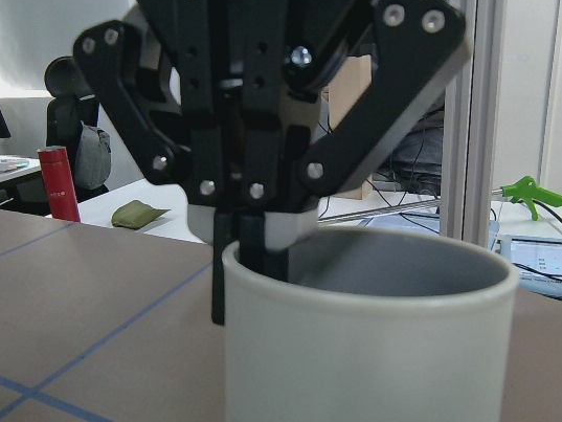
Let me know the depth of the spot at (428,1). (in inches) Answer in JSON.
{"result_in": 4.7}
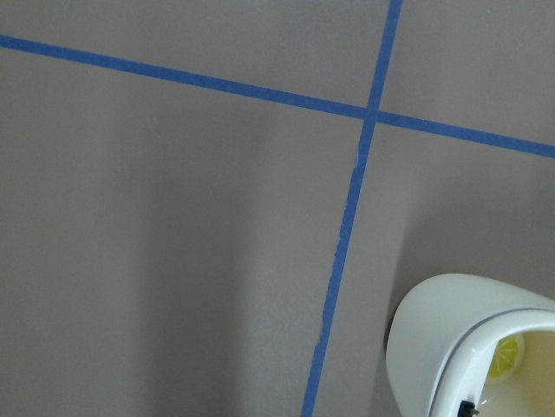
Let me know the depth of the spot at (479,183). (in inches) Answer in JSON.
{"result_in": 13.5}
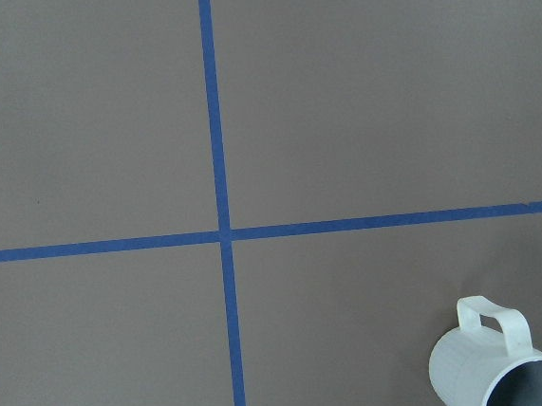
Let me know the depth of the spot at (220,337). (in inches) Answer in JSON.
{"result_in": 15.1}
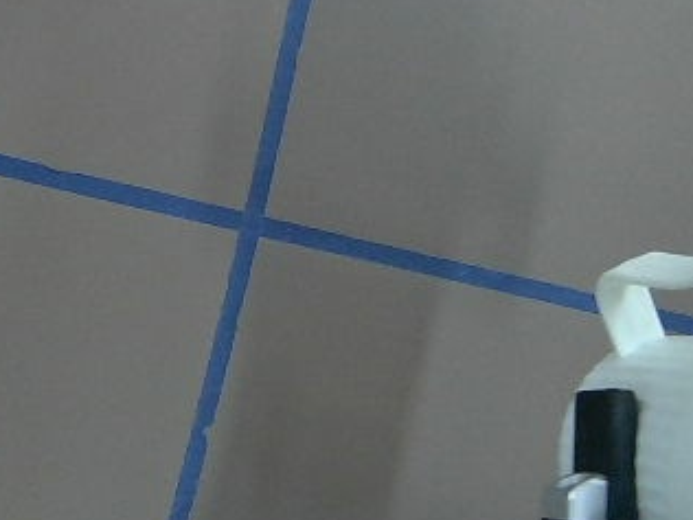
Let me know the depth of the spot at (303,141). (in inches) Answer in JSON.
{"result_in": 19.3}
